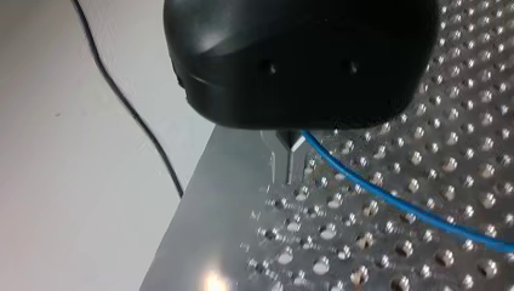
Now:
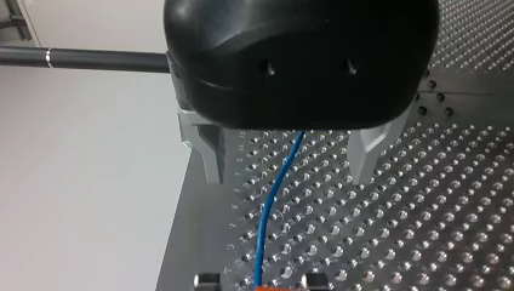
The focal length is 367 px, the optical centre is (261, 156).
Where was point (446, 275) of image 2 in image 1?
out of view
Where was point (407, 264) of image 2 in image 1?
[502, 28]
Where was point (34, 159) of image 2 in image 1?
out of view
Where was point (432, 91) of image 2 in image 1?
out of view
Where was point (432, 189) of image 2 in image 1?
out of view
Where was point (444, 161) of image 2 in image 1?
out of view
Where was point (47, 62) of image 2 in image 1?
out of view
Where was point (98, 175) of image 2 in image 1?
out of view
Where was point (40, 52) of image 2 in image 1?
out of view
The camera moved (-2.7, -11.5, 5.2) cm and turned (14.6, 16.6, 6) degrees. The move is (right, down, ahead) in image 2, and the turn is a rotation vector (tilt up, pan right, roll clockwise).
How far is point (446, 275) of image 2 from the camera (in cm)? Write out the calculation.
Match in image 1: out of view, so can't triangulate
Depth ≈ 27.4 cm
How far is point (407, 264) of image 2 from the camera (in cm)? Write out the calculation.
Match in image 1: (502, 28)
Lens distortion: small
With the camera's turn undone = (502, 28) rotated by (-14.6, -16.6, -6) degrees = (355, 121)
Shift in y = 121 − 264 = -143 px
Pixels from centre = 121 − 156 = -35 px
Depth = (focal length × move down − pixels from centre × move ahead) ÷ shift = (367 × (-11.5) − (-35) × 5.2) ÷ (-143) = (-4220.5 − (-182)) ÷ (-143) = -4038.5 ÷ (-143) = 28.2 cm
